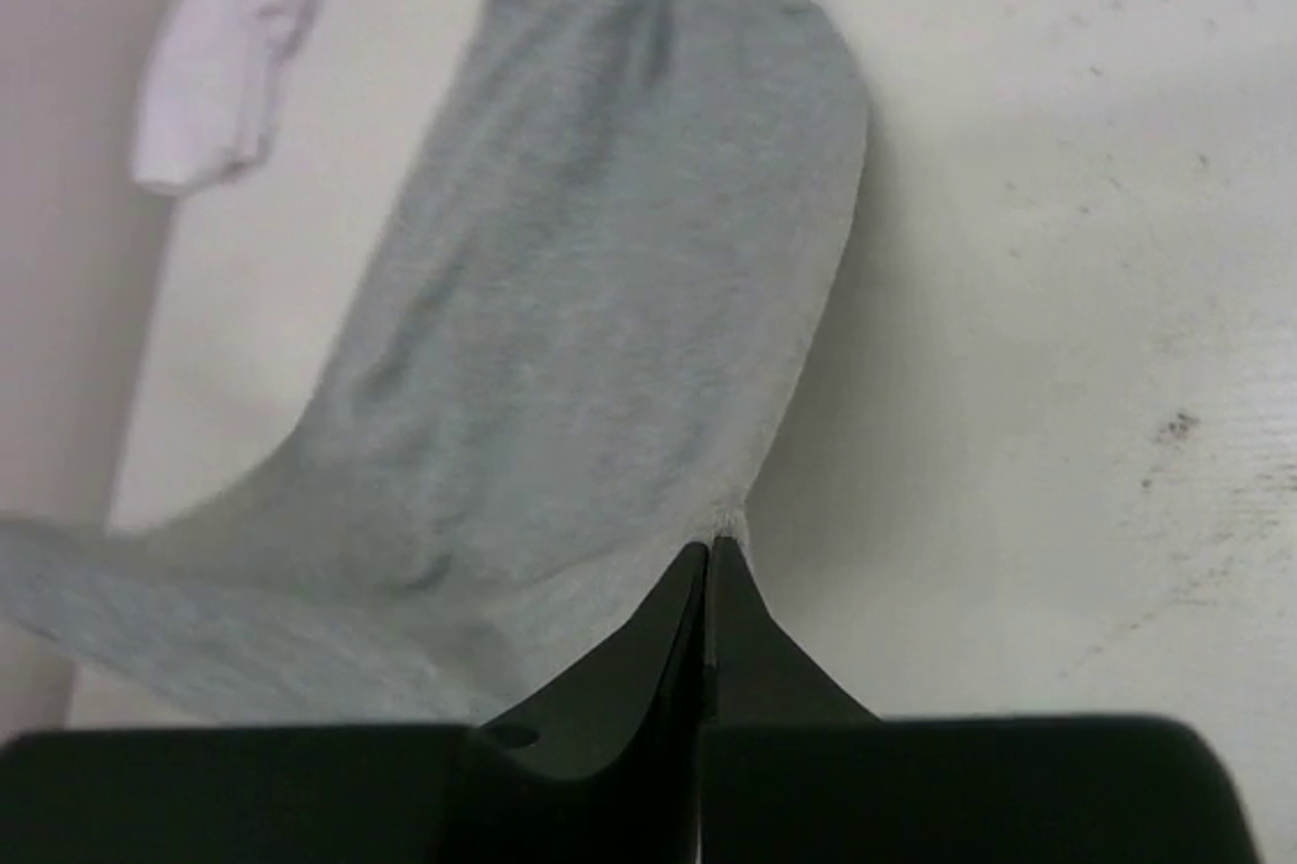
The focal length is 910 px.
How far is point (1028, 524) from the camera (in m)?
0.276
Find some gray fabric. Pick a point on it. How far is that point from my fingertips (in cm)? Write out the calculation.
Where the fingertips would meet: pixel (710, 561), depth ≈ 14.9 cm
Gray fabric: pixel (549, 402), depth ≈ 39.0 cm
Ahead = object depth - fingertip depth = 39.0 - 14.9 = 24.1 cm
Right of the fingertips ≈ -7.7 cm
Down from the fingertips ≈ -3.7 cm
Straight-line distance = sqrt(ahead^2 + right^2 + down^2) = sqrt(24.1^2 + (-7.7)^2 + (-3.7)^2) = 25.6 cm
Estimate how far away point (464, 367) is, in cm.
43.0
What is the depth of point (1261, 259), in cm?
25.1
